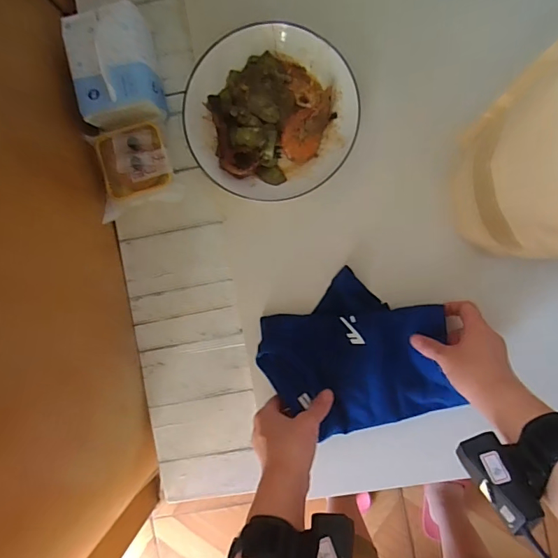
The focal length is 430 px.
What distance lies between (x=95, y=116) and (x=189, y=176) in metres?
0.128

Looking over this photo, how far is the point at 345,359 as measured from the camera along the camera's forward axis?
524 millimetres

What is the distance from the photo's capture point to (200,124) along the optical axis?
0.530 metres

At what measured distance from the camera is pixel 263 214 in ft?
1.760

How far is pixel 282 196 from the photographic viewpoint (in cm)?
53.0

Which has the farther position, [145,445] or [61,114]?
[145,445]

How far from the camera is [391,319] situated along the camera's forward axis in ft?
1.685

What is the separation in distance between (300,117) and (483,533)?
1.013 metres

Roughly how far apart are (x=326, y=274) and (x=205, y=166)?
194 millimetres

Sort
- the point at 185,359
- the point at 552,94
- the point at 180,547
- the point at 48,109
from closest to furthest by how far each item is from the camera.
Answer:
the point at 552,94, the point at 48,109, the point at 185,359, the point at 180,547

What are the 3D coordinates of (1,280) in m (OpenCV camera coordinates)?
(-0.227, 0.001, 0.356)

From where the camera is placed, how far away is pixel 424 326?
0.505m

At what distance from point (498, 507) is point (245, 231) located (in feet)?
1.249

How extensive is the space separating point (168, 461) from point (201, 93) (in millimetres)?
463

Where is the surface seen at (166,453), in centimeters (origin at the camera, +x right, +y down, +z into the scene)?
(-14.5, 22.5, 56.0)

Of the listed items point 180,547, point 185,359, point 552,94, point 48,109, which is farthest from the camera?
point 180,547

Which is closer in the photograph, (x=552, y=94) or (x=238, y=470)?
(x=552, y=94)

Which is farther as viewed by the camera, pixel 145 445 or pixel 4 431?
pixel 145 445

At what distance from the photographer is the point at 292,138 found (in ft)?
1.675

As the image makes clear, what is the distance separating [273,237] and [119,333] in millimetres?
220

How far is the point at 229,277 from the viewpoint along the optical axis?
0.557 meters

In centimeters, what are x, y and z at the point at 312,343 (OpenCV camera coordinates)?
(4.1, 7.8, 52.7)

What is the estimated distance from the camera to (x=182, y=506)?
3.430 ft
